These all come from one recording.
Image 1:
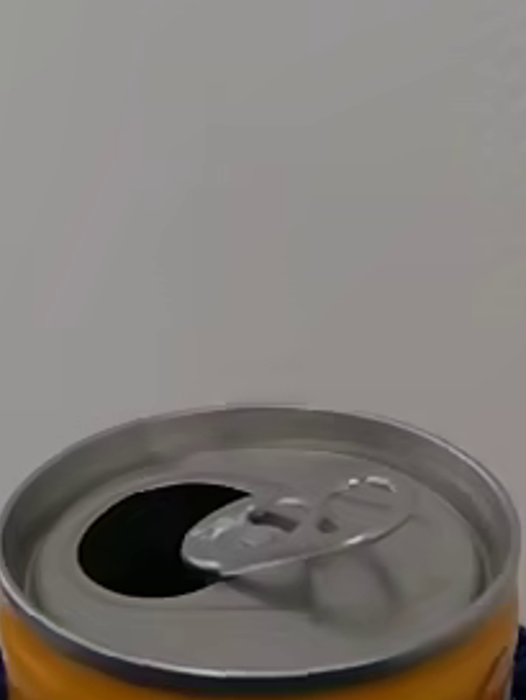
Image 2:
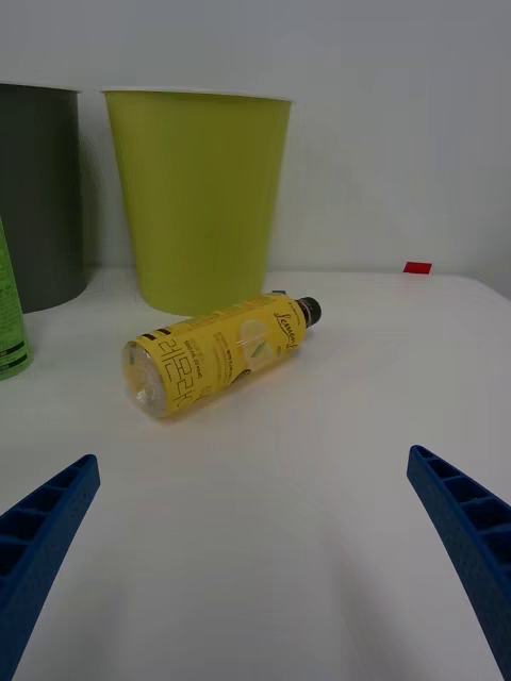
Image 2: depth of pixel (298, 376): 389 mm
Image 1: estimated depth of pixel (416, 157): 213 mm
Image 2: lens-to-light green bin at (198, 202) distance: 417 mm
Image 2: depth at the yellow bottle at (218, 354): 322 mm
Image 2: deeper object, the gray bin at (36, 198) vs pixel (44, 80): pixel (44, 80)
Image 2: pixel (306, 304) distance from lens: 419 mm
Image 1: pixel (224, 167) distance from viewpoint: 234 mm
